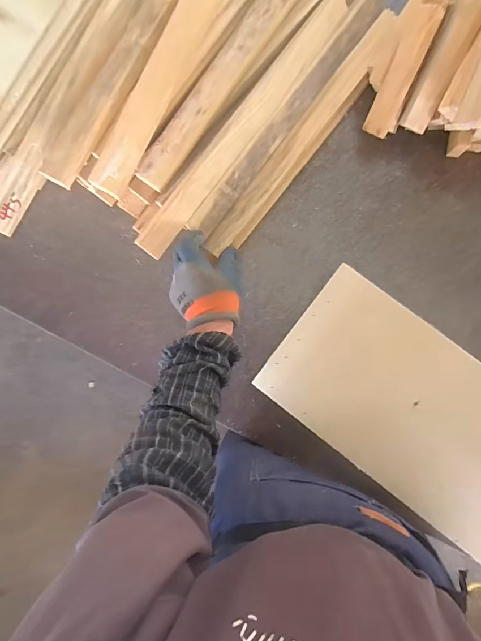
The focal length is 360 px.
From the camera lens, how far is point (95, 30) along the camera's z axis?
483 mm

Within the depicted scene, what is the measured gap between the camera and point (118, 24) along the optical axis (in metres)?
0.477

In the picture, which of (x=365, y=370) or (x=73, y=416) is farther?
(x=73, y=416)

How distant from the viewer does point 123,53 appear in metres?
0.472

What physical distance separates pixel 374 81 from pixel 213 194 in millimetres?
286

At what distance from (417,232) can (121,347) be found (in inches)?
20.05

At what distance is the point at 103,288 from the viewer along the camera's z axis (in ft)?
1.971

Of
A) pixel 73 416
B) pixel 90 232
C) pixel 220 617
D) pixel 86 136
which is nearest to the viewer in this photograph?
pixel 220 617

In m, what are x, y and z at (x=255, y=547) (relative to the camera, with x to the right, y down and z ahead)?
(0.013, 0.194, 0.305)

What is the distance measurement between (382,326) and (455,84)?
345 mm

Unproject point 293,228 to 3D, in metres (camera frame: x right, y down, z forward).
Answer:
(0.086, -0.147, 0.582)

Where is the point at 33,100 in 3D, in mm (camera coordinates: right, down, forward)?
(-271, -287, 491)

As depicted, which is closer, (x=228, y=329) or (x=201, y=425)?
(x=201, y=425)

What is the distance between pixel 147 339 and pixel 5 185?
28.1cm

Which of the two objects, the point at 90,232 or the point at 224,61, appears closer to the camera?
the point at 224,61

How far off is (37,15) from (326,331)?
1.894 feet

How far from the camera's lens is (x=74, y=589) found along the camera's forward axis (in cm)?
24.4

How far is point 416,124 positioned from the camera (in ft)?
1.748

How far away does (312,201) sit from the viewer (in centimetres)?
57.9

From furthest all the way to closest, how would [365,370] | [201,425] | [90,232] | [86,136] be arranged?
[90,232] > [365,370] > [86,136] > [201,425]

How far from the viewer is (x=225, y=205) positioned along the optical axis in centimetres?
54.1

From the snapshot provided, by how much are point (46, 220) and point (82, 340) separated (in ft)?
0.656

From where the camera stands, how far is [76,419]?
1449 millimetres
